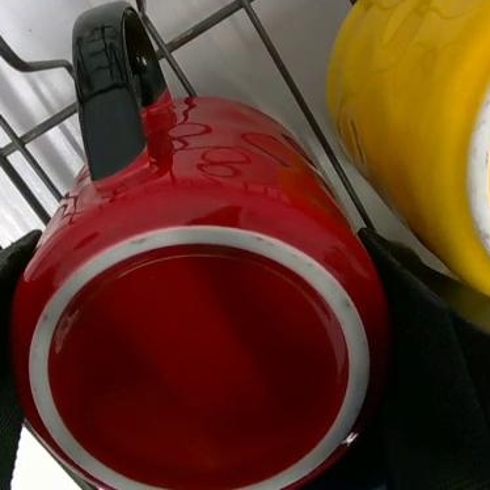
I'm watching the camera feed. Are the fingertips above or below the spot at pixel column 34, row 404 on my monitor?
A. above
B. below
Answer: A
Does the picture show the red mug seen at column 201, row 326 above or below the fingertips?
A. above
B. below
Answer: B
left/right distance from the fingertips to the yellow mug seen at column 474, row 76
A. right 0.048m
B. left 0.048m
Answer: A
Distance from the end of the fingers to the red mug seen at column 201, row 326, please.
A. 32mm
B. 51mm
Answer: B
